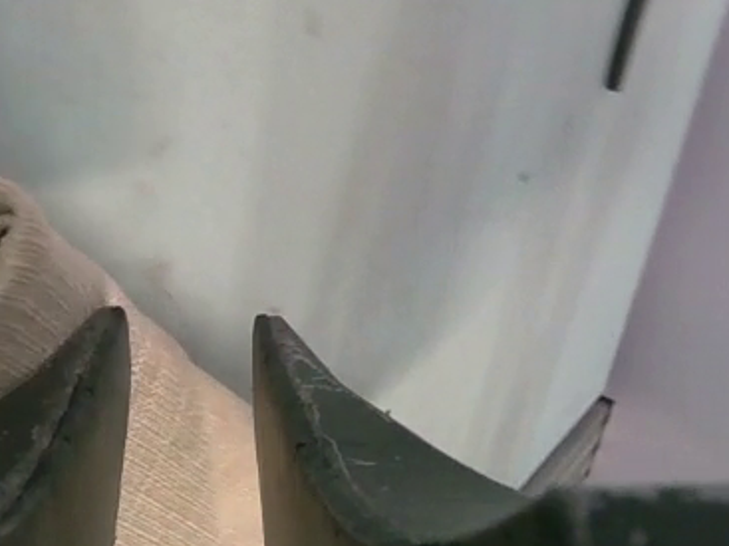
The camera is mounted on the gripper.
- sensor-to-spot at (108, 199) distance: 16 cm.
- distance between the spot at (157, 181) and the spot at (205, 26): 3 cm.
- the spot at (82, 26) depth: 14 cm.
